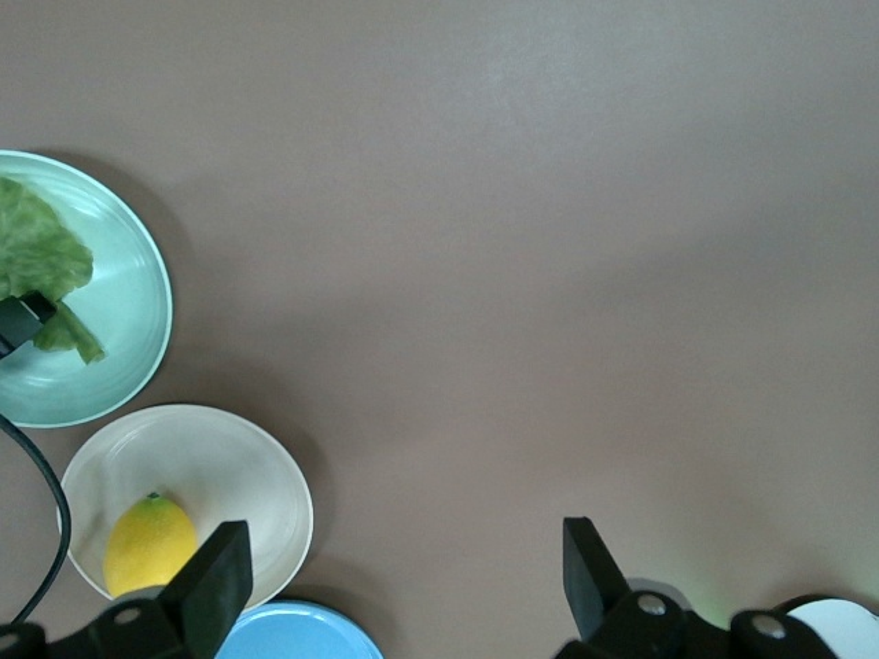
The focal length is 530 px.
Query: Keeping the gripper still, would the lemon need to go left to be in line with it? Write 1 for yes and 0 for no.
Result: 0
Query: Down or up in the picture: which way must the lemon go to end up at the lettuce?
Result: up
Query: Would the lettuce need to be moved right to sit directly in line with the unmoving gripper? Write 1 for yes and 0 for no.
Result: 1
